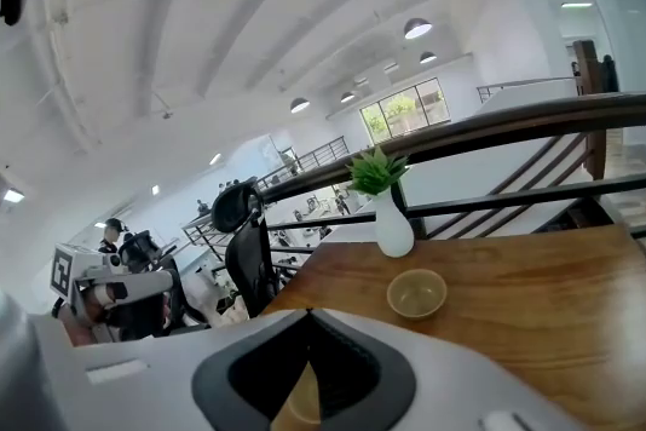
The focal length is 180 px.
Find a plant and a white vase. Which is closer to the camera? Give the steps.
Plant: at (373, 171), depth: about 41.1 cm
White vase: at (394, 236), depth: about 48.4 cm
Compare the depths: 41.1 < 48.4
Closer: plant
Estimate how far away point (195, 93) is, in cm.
349.4
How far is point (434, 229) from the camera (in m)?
2.02
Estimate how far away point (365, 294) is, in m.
0.45
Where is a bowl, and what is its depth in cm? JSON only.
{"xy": [416, 294], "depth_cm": 37.3}
